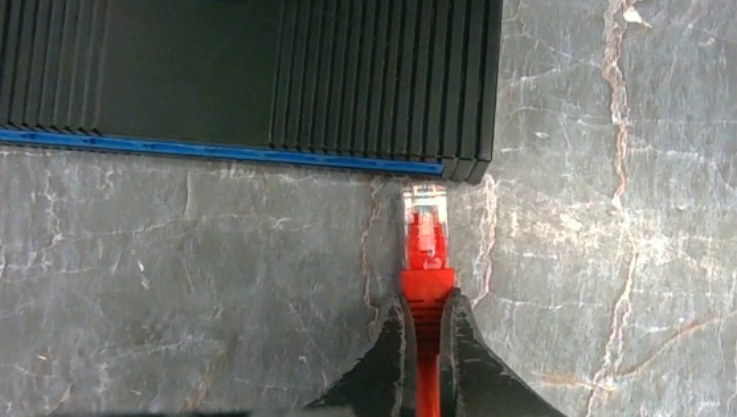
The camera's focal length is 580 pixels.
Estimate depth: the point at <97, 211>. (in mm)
161 mm, roughly.

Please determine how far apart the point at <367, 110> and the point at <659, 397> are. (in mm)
It comes to 109 mm.

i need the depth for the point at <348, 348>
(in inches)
The camera is 6.0 in from the point at <348, 348>.

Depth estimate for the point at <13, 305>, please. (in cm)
That's 16.0 cm.

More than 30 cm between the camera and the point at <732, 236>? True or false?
false

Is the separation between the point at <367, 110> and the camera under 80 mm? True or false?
false

